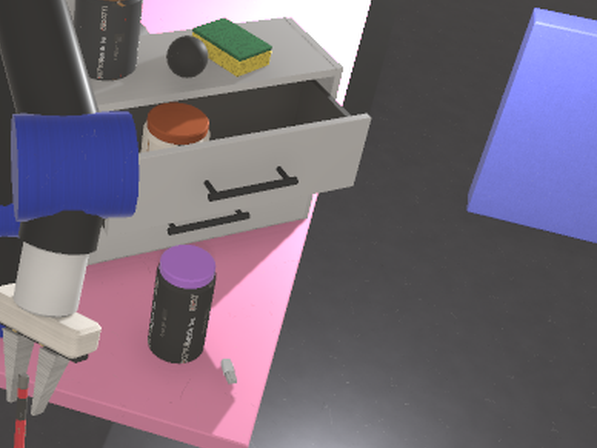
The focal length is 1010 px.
Which one is deeper in the image, the jar at (108, 19) or the pencil at (20, 434)?
jar

How far do you reckon the jar at (108, 19) is from the pencil at (20, 434)? (Unit: metres) Number only.
0.56

Distance, pixel (217, 251) to the ball at (186, 56)? (Unit: metres) Number only.
0.33

How far does the ball at (186, 56) lie from the point of view of this shot? (Unit: metres) Number only.
1.32

Looking from the camera, how much further away is pixel (223, 214) than pixel (13, 260)? (Unit: metres) Number only.
0.25

What's the camera depth reading for pixel (342, 445)? (Unit: metres) Number only.
2.17

What's the z-distance of pixel (356, 160) from the camera? (Unit: metres) Number only.
1.43

What distance is pixel (217, 251) from the camera at? (Unit: metres) Number only.
1.52

